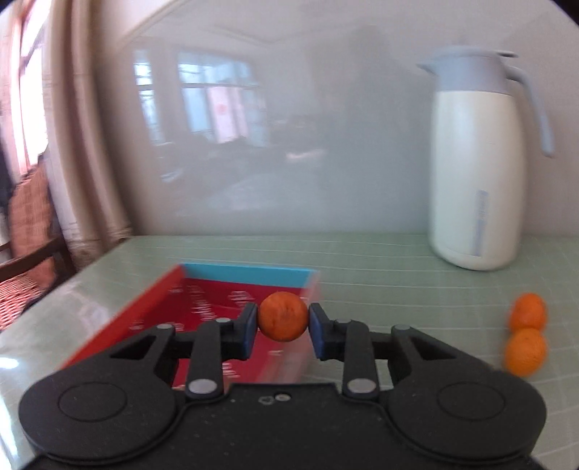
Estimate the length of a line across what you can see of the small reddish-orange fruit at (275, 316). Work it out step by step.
Real size ≈ 2.2 cm
Edge pixels: (257, 316), (308, 316)
Apparent size = 308 − 257 = 51 px
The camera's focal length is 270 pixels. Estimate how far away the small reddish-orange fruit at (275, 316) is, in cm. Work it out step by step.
Depth = focal length × real size ÷ apparent size = 270 × 2.2 ÷ 51 = 11.6 cm
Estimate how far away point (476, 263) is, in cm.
26.0
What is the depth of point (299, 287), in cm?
25.2
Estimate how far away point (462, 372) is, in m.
0.054
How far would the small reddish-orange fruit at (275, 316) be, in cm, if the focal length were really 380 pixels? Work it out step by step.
Depth = focal length × real size ÷ apparent size = 380 × 2.2 ÷ 51 = 16.4 cm
